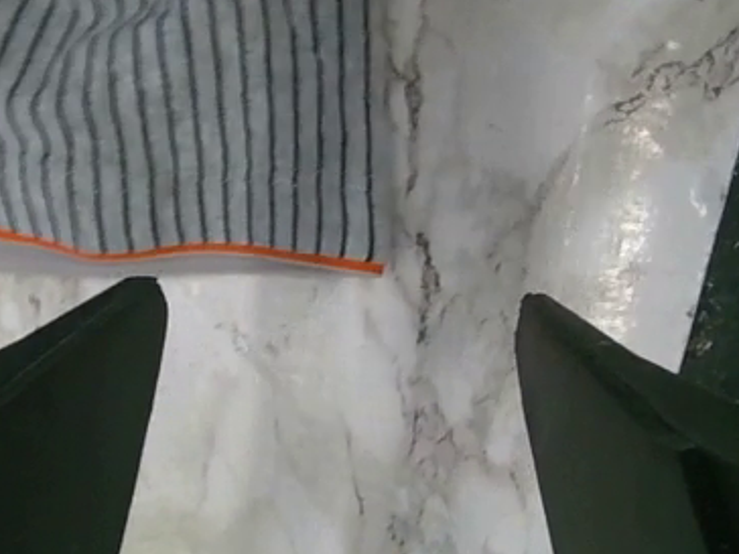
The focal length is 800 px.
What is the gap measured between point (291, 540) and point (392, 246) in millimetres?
95

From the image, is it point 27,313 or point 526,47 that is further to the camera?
point 27,313

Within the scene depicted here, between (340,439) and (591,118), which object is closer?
(591,118)

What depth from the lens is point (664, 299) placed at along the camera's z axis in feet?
0.660

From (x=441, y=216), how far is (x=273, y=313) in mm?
53

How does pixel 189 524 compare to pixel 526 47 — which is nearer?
pixel 526 47

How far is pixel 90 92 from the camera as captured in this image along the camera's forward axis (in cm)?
20.1

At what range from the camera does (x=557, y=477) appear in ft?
0.383

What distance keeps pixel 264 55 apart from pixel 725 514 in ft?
0.517

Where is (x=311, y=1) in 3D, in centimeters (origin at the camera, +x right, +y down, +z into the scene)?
(-1.4, -6.7, 18.7)

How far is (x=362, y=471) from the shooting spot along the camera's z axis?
228mm

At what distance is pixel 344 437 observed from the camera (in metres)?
0.225

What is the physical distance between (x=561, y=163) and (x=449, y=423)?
76 mm

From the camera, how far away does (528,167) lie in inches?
7.68

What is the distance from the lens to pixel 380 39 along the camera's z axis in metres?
0.189

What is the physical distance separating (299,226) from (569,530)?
11.6 centimetres

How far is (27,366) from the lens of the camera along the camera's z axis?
0.099 meters

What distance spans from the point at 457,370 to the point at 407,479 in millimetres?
36

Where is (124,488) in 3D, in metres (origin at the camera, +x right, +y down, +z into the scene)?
(-0.039, 0.034, 0.129)

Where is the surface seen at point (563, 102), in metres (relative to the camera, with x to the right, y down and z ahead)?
(0.047, -0.042, 0.189)

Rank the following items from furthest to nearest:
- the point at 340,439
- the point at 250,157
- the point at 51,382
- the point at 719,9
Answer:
the point at 340,439
the point at 250,157
the point at 719,9
the point at 51,382

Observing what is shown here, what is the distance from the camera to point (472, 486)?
0.739ft

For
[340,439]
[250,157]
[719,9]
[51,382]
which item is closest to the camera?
[51,382]
